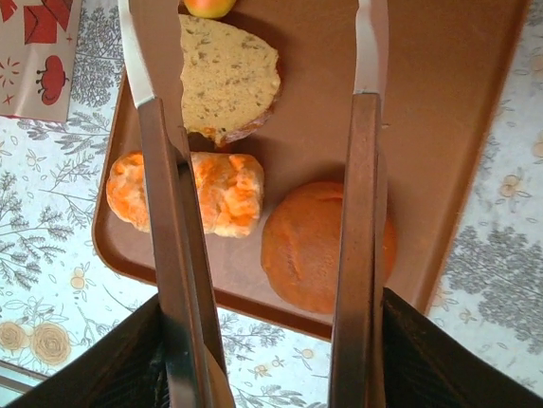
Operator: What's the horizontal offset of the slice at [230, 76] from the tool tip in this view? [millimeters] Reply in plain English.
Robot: To line the gripper up with the slice at [230, 76], it needs to move 27 mm left.
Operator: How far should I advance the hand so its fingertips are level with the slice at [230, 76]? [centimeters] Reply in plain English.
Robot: The axial distance from the jaws to the slice at [230, 76] is 19.4 cm.
